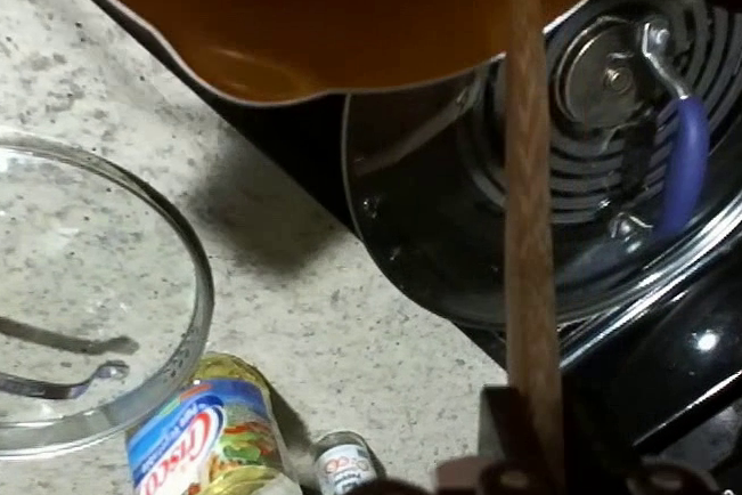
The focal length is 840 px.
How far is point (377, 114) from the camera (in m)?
0.432
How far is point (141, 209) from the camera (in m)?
0.480
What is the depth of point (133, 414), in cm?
55.5
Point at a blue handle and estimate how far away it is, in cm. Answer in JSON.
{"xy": [693, 131], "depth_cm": 39.3}
